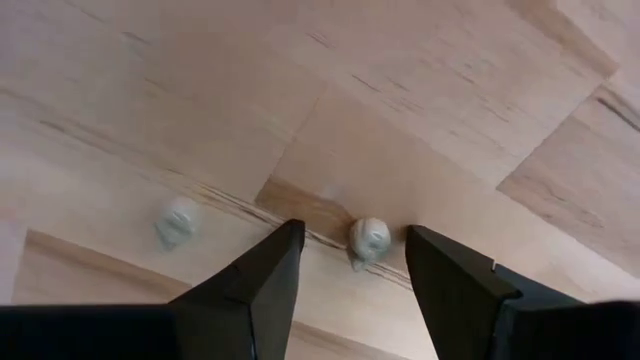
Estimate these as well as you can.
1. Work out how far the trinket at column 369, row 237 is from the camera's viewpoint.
9.7 centimetres
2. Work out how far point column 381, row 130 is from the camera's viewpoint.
8.3 centimetres
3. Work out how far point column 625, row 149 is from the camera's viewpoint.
8.7 centimetres
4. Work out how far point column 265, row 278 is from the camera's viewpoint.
6.7 centimetres
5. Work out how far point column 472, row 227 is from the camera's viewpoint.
9.8 centimetres
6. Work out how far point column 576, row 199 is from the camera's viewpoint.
9.5 centimetres
